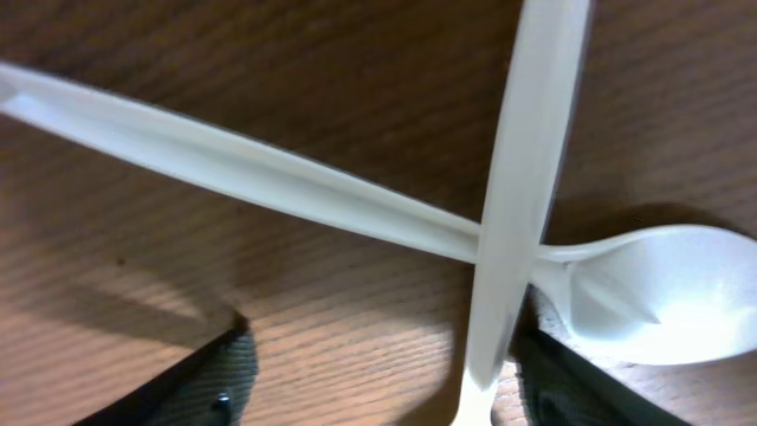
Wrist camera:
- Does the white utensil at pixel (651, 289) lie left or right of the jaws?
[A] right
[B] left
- A
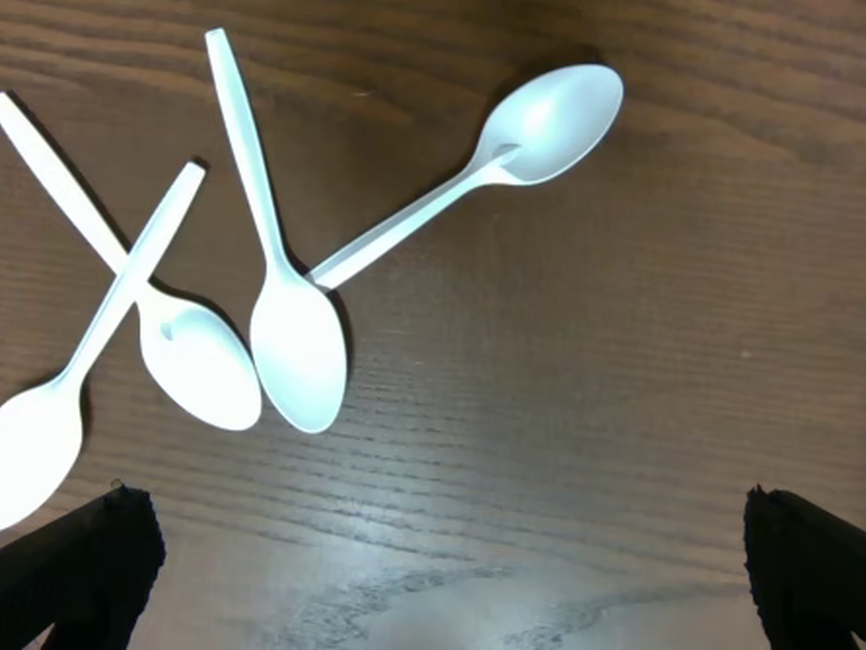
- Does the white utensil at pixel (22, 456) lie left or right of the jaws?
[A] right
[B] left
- B
